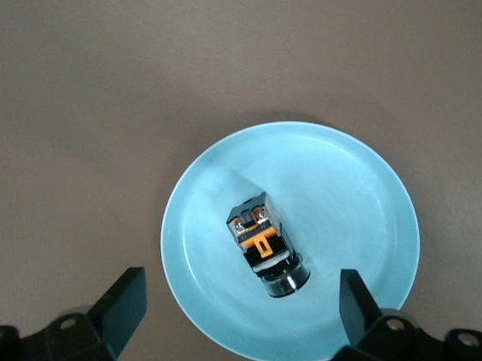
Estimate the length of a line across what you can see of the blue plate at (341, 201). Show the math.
Physical size ≈ 18.5 cm
Edges: (185, 314), (388, 166)
Size in pixels = √((388 - 185)² + (314 - 166)²) = 251 px
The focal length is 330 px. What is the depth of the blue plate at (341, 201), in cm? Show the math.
Depth = focal length · physical size / size in pixels = 330 · 18.5 / 251 = 24.3 cm
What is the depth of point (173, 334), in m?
0.28
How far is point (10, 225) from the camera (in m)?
0.27
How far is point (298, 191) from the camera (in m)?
0.25
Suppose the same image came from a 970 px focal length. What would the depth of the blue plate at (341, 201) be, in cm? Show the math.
Depth = focal length · physical size / size in pixels = 970 · 18.5 / 251 = 71.5 cm
